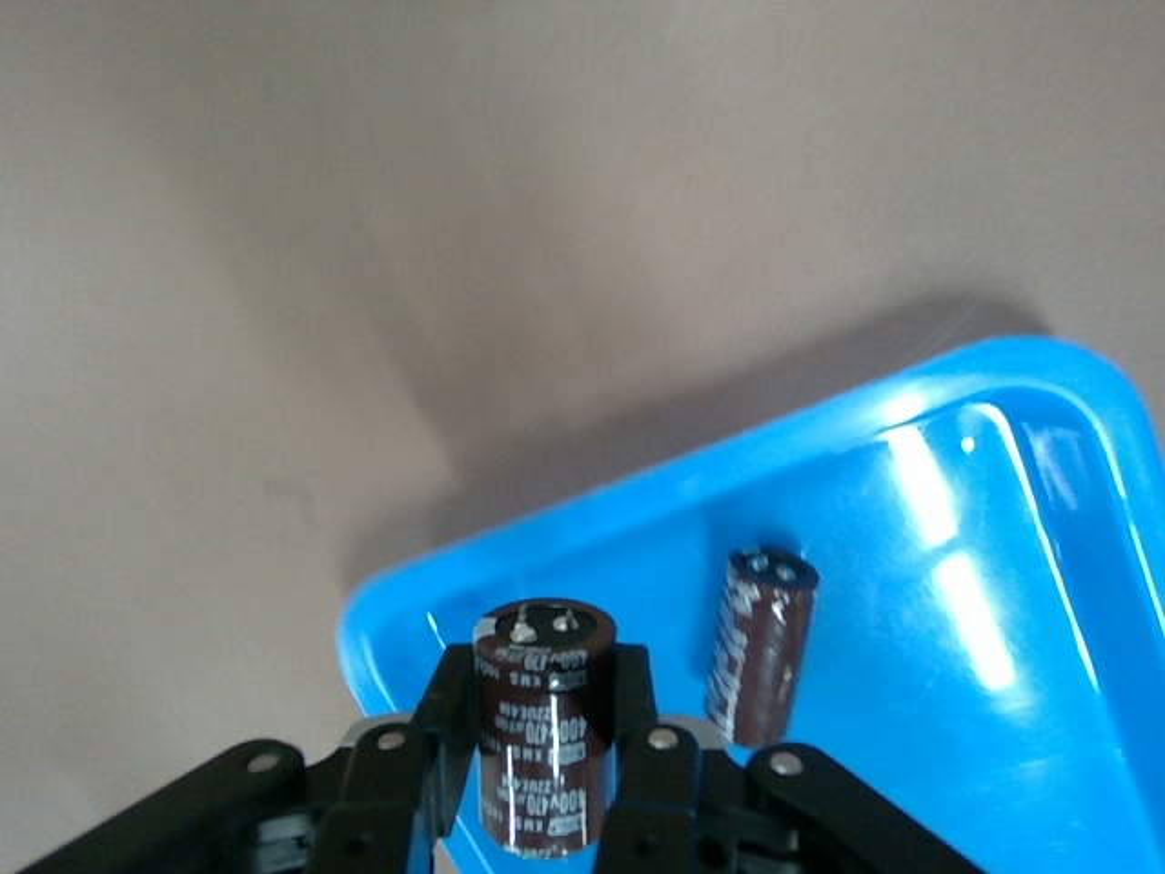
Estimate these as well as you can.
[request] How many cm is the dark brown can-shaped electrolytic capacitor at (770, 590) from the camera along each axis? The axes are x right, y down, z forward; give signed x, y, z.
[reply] [5.6, 4.4, 21.4]
